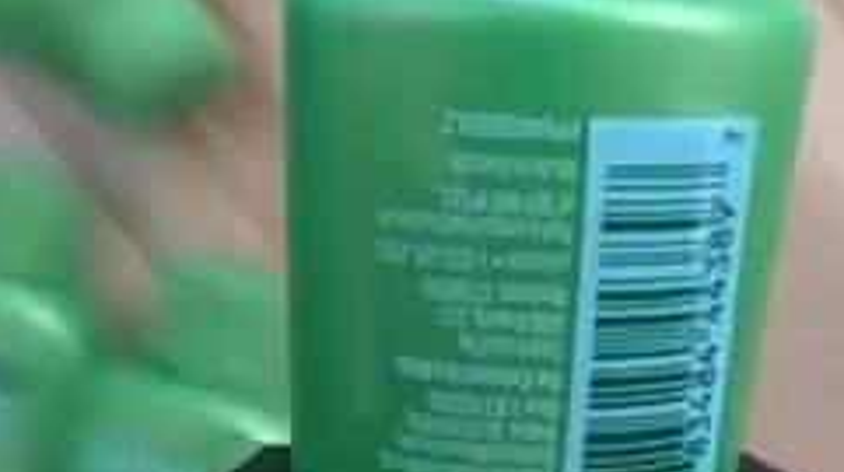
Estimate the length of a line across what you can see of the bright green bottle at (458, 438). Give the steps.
Physical size ≈ 3.4 cm
Endpoints: (297, 438), (745, 440)
Size in the image = √((745 - 297)² + (440 - 438)²) = 448 px
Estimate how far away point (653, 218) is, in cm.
7.6
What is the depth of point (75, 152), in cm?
18.7
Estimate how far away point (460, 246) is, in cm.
7.6
